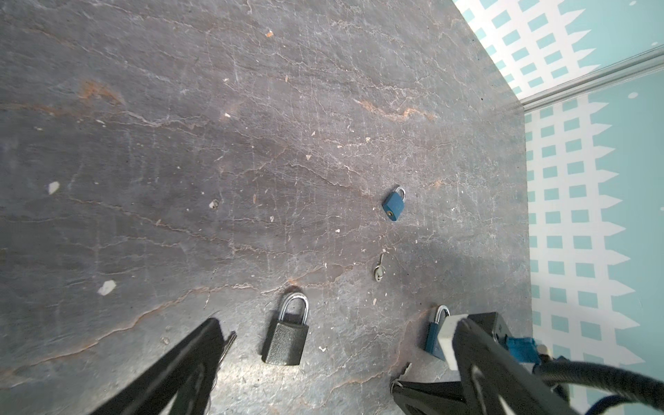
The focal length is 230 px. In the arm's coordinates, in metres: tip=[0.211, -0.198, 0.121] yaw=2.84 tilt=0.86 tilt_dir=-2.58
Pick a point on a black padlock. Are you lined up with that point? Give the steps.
Black padlock: at (287, 337)
Spot straight below the gripper: (248, 288)
Error right in the image ≈ 0.029 m
Error up in the image ≈ -0.037 m
Image right, in the arm's axes = (cos(yaw), sin(yaw)) = (cos(2.84), sin(2.84)) = (-0.955, 0.297)
Image up, in the arm's axes = (-sin(yaw), cos(yaw)) = (-0.297, -0.955)
Move = error right × image right + error up × image up = 0.029 × (-0.955, 0.297) + (-0.037) × (-0.297, -0.955) = (-0.017, 0.044) m
Goal = tip + move = (0.211, -0.198) + (-0.017, 0.044) = (0.194, -0.154) m
Length of the move = √((-0.017)² + 0.044²) = 0.047 m
Lined up (within 0.02 m)? 0.047 ≥ 0.02, so no
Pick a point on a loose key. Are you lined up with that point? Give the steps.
Loose key: at (379, 267)
Spot straight below the gripper: (248, 288)
Error right in the image ≈ 0.147 m
Error up in the image ≈ 0.004 m
Image right, in the arm's axes = (cos(yaw), sin(yaw)) = (cos(2.84), sin(2.84)) = (-0.955, 0.297)
Image up, in the arm's axes = (-sin(yaw), cos(yaw)) = (-0.297, -0.955)
Move = error right × image right + error up × image up = 0.147 × (-0.955, 0.297) + 0.004 × (-0.297, -0.955) = (-0.142, 0.040) m
Goal = tip + move = (0.211, -0.198) + (-0.142, 0.040) = (0.069, -0.158) m
Length of the move = √((-0.142)² + 0.040²) = 0.148 m
Lined up (within 0.02 m)? 0.148 ≥ 0.02, so no
